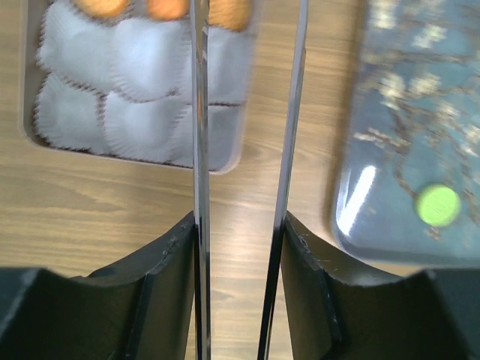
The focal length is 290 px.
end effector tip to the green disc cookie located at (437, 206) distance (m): 0.273
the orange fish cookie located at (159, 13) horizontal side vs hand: left
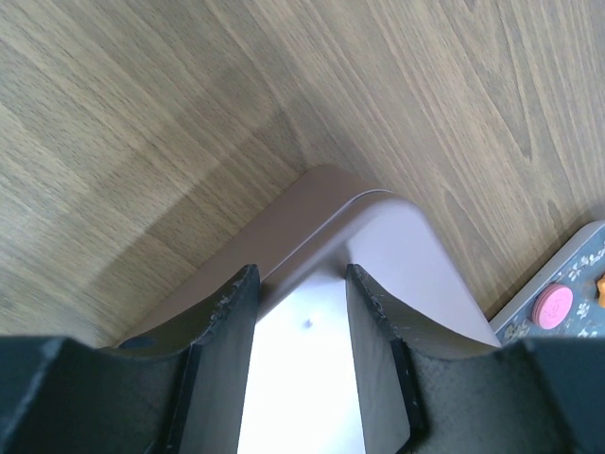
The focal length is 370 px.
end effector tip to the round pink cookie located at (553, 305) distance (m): 0.308
